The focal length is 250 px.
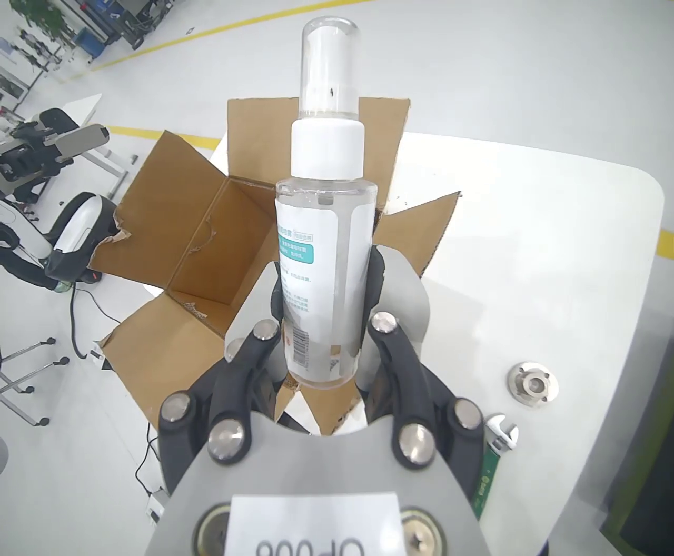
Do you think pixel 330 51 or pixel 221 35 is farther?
pixel 221 35

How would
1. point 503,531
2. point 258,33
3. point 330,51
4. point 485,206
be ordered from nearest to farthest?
point 330,51 < point 503,531 < point 485,206 < point 258,33

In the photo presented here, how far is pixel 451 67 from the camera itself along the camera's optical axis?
4.181ft

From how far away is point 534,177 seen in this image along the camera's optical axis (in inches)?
15.40

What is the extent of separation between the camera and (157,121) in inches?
93.39

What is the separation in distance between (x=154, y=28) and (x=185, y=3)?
25.64 inches

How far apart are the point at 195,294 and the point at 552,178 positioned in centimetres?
64.9

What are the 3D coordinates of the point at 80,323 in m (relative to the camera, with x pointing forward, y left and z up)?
(1.794, 1.863, -0.398)

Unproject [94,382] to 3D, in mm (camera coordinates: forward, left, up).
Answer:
(1540, 1513, -728)

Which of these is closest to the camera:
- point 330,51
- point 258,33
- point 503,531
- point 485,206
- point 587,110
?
point 330,51

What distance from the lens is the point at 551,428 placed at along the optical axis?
296 millimetres

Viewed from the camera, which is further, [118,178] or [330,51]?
[118,178]

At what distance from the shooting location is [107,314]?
1.713 metres

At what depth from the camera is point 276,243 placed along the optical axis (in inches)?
21.95

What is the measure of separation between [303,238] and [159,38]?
512.8 centimetres

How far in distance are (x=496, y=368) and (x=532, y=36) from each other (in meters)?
1.781

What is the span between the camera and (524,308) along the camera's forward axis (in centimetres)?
34.8

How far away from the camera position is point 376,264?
0.101 m

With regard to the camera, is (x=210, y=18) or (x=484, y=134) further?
(x=210, y=18)

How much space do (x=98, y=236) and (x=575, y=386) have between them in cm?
238.7

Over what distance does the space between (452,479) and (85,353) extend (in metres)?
2.419

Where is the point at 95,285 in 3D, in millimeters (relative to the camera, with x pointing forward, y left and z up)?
(1878, 1813, -117)

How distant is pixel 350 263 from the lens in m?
0.090
